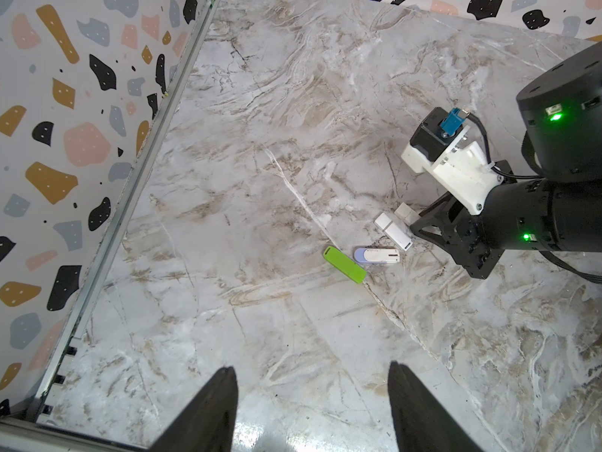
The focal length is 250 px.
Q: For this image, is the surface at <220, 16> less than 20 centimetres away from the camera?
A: nope
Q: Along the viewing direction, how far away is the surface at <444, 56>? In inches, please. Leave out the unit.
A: 17.0
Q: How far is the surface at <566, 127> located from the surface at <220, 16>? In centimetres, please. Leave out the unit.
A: 52.0
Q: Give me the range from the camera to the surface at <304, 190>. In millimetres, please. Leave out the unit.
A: 355
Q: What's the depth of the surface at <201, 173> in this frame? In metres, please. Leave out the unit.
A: 0.365
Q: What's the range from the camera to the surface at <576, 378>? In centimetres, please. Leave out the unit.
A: 27.7
